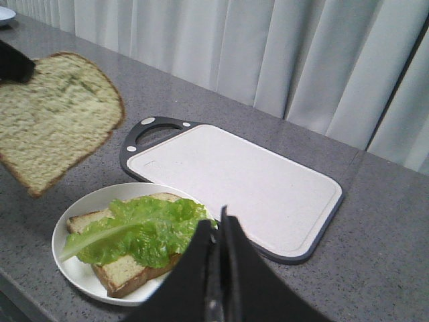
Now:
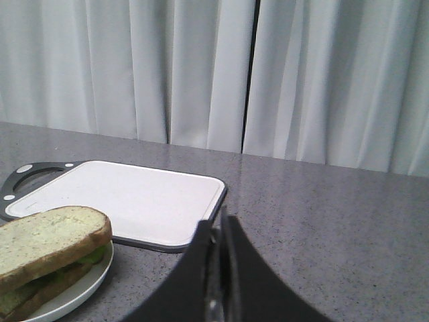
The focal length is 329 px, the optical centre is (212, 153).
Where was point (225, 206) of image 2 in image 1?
[339, 218]
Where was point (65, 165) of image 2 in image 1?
[183, 124]
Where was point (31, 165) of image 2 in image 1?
[154, 118]
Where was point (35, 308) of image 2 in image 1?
[142, 286]
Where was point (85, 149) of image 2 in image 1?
[202, 107]
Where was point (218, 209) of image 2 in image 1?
[330, 221]
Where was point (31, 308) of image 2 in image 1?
[138, 286]
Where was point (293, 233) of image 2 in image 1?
[417, 281]
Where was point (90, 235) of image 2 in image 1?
hidden
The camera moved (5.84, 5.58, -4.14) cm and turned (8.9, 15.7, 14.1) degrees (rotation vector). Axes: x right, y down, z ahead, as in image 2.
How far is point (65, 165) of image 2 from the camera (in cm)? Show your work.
Same point in image 1: (183, 124)
Lens distortion: small
With the camera's turn undone = (183, 124) rotated by (-8.9, -15.7, -14.1) degrees = (88, 195)
Parallax in y = 195 - 165 = 30 px
Pixels from centre = 195 - 153 = 42 px
Depth = (focal length * move down - pixels from centre * move ahead) / parallax = (329 * 5.58 - 42 * (-4.14)) / 30 = (1835.82 - (-173.88)) / 30 = 2009.7 / 30 = 67.0 cm
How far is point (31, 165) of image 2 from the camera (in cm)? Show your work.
Same point in image 1: (154, 118)
Lens distortion: small
With the camera's turn undone = (154, 118) rotated by (-8.9, -15.7, -14.1) degrees = (53, 197)
Parallax in y = 197 - 165 = 32 px
Pixels from centre = 197 - 153 = 44 px
Depth = (focal length * move down - pixels from centre * move ahead) / parallax = (329 * 5.58 - 44 * (-4.14)) / 32 = (1835.82 - (-182.16)) / 32 = 2017.98 / 32 = 63.1 cm
